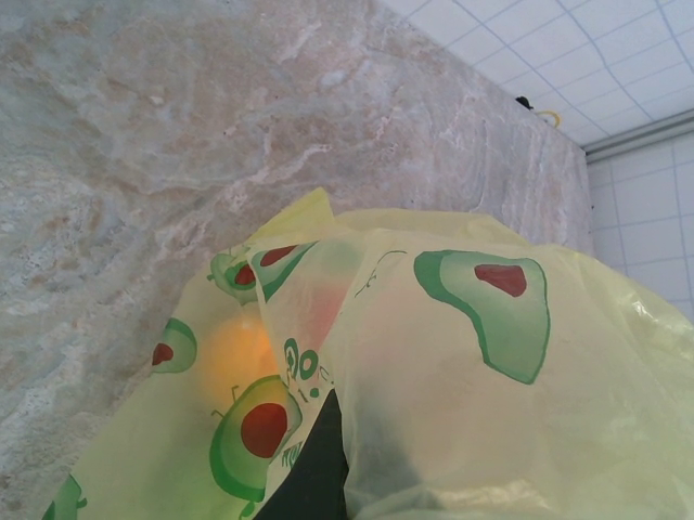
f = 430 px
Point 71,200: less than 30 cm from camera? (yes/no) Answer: Yes.
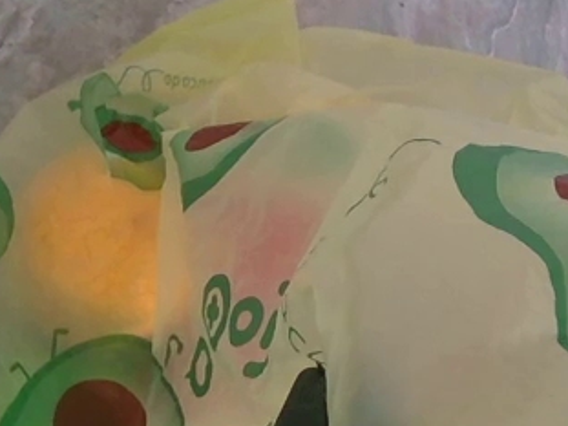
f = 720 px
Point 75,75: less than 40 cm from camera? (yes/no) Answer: Yes.
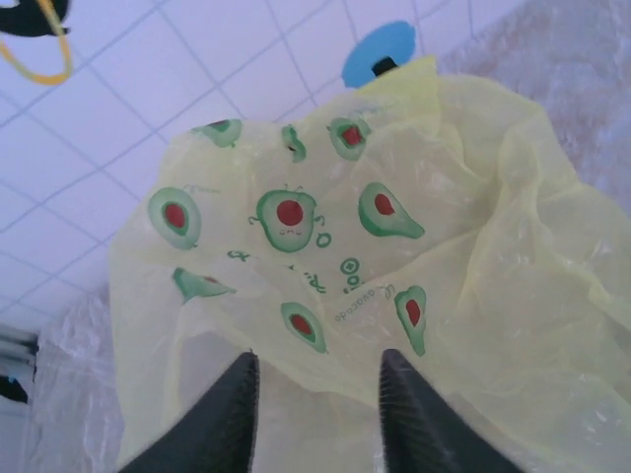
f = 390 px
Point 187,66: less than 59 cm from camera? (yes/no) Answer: Yes.
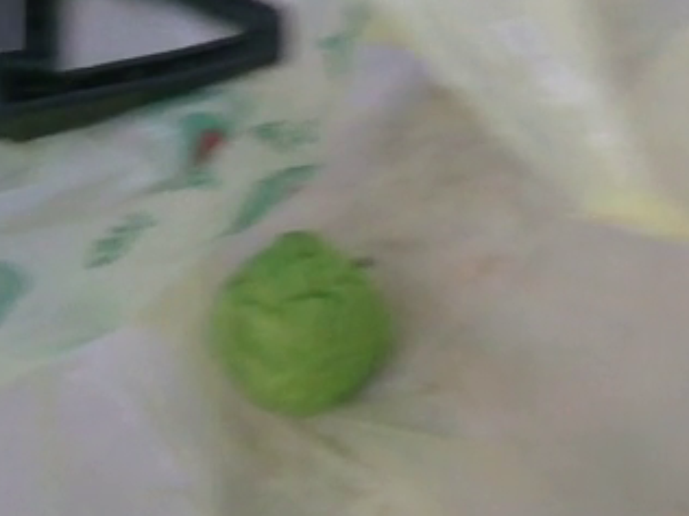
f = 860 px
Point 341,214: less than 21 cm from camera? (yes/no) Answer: No.
